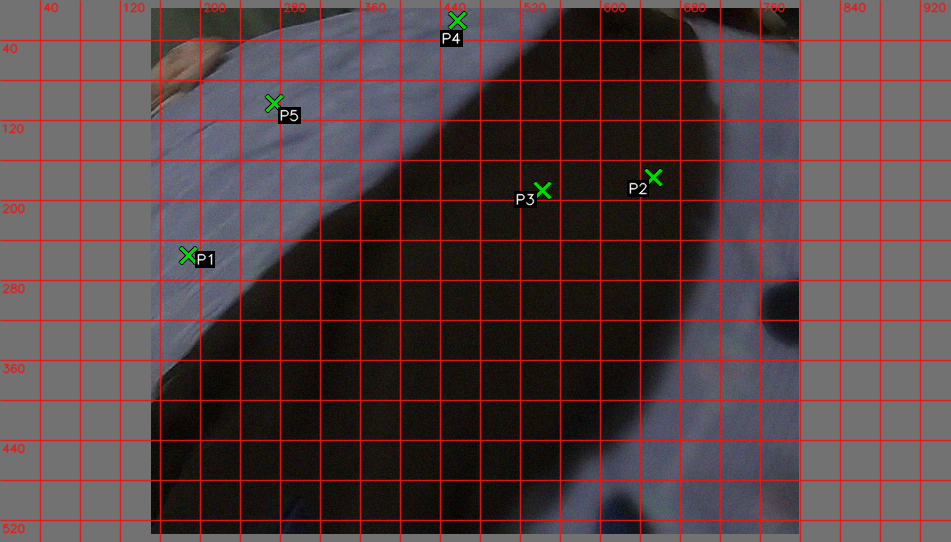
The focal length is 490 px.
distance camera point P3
Approximately 10.6 in
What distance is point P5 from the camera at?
Approximately 21.5 in
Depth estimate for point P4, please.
Approximately 23.7 in
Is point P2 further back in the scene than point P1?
No
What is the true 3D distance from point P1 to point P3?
Approximately 11.4 in
